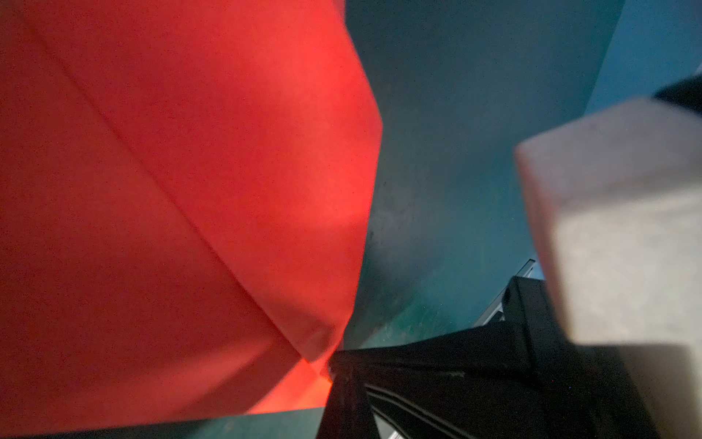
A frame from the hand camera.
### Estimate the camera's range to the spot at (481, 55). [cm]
12.8 cm.

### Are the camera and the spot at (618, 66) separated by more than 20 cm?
Yes.

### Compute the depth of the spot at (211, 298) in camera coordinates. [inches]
2.7 in.

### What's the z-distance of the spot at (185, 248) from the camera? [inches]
2.4 in.

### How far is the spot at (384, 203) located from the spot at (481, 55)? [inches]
3.6 in.

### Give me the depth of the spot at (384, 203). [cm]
11.3 cm.

